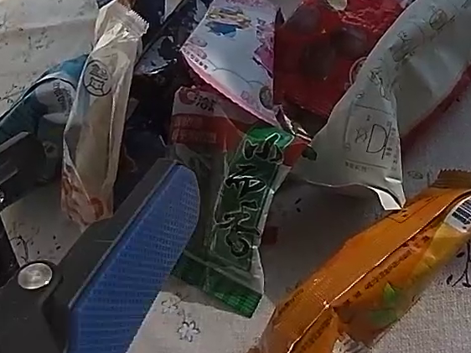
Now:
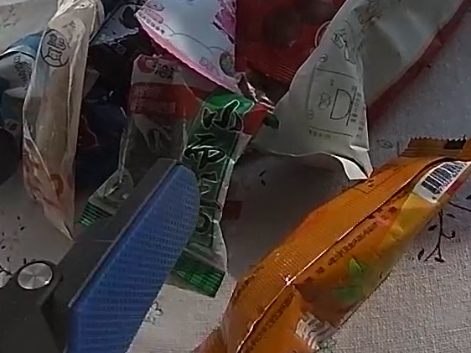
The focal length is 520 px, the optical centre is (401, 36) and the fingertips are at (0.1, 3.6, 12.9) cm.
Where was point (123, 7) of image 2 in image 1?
[161, 38]
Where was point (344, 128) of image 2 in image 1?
[379, 161]
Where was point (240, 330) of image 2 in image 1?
[280, 349]
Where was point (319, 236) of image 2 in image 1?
[356, 262]
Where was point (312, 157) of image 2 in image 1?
[348, 187]
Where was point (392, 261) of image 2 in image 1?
[423, 286]
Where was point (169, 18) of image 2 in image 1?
[212, 54]
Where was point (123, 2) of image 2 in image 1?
[161, 33]
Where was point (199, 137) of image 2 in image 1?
[241, 167]
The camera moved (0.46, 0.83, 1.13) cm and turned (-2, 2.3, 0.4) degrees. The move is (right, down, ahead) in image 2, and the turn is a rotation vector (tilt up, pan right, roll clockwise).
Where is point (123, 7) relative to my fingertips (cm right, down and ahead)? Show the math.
In image 1: (161, 38)
Lens distortion: too large to triangulate
Depth ≈ 22.5 cm
Right of the camera ≈ -13.4 cm
Down from the camera ≈ -1.4 cm
Offset = (right, down, depth) − fingertips = (-13.4, -1.4, 22.5) − (0.1, 3.6, 12.9) = (-13.5, -5.0, 9.6) cm
Would the fingertips close on that exact spot? no
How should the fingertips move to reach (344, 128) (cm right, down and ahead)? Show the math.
In image 1: (379, 161)
Lens distortion: small
With the camera's turn undone = (379, 161) rotated by (2, -2.3, -0.4) degrees = (359, 142)
Disparity in x = 359 − 344 = 15 px
Pixels from centre = 359 − 401 = -42 px
Depth = (focal length × move right − pixels from centre × move ahead) ÷ disparity = (520 × 0.46 − (-42) × 1.13) ÷ 15 = (239.2 − (-47.46)) ÷ 15 = 286.66 ÷ 15 = 19.1 cm
Right of the camera = (x − centre x) × depth ÷ focal length = (344 − 401) × 19.1 ÷ 520 = -2.1 cm
Down from the camera = (y − centre y) × depth ÷ focal length = (128 − 36) × 19.1 ÷ 520 = 3.4 cm
Offset = (right, down, depth) − fingertips = (-2.1, 3.4, 19.1) − (0.1, 3.6, 12.9) = (-2.2, -0.2, 6.2) cm
Would the fingertips close on that exact spot? no
